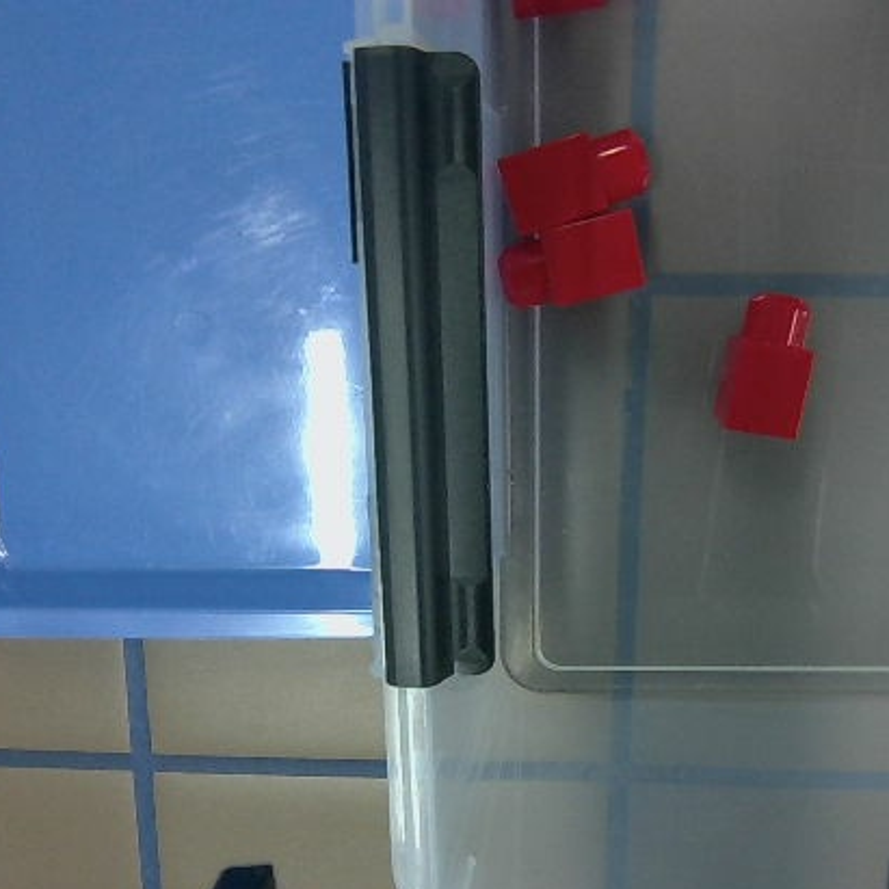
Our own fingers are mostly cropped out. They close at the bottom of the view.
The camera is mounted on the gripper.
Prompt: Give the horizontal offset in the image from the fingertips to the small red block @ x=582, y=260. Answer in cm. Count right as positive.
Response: 1.9

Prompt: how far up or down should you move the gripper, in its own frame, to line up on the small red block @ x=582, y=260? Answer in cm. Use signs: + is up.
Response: 13.4

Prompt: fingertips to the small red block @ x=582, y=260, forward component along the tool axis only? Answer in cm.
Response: 25.8

